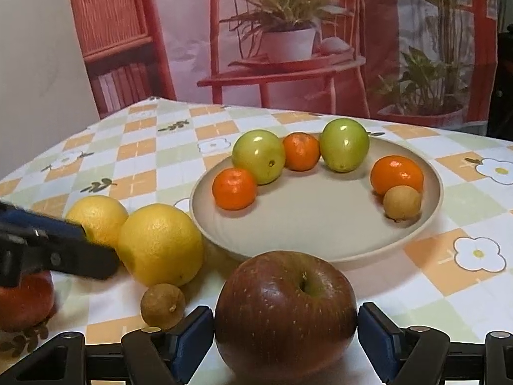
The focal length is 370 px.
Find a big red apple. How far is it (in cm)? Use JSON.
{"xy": [286, 315], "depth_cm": 12.1}
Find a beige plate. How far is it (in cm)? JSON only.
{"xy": [318, 226], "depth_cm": 28.0}
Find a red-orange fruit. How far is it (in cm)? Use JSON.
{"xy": [15, 300], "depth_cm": 18.9}
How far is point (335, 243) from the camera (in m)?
0.26
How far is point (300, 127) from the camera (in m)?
0.46
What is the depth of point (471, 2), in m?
0.90
